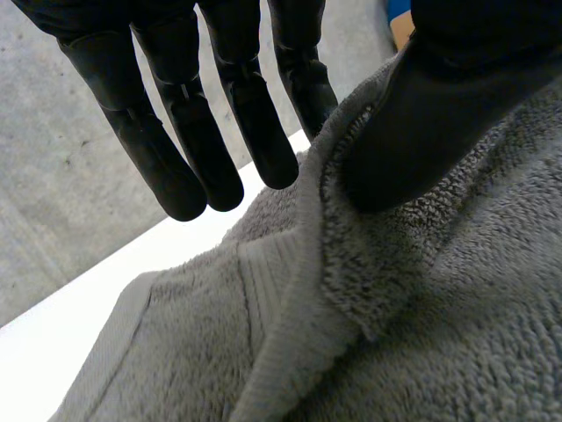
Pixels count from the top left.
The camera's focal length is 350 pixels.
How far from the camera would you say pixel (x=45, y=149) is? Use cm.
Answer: About 49.6 cm.
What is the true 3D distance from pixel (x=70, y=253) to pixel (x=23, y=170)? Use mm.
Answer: That's roughly 132 mm.
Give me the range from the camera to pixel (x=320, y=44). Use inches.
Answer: Pixel (x=320, y=44) sits about 36.9 in away.
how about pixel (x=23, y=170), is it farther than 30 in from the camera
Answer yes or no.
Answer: no
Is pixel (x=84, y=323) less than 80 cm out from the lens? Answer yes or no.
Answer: yes
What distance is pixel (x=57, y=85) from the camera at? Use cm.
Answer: Roughly 51.2 cm from the viewpoint.
